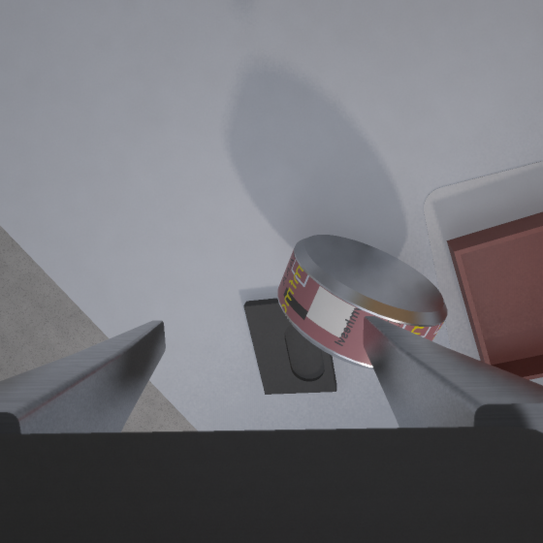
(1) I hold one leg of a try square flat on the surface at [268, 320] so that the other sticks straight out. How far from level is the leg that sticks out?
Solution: about 90 deg
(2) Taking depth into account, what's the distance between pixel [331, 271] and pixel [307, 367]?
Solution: about 11.9 cm
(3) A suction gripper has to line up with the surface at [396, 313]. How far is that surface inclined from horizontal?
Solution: about 48 deg
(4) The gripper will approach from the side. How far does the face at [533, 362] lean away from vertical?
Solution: about 1 deg
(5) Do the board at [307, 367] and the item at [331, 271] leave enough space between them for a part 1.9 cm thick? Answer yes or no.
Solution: no
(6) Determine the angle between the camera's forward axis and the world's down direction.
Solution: about 25 deg
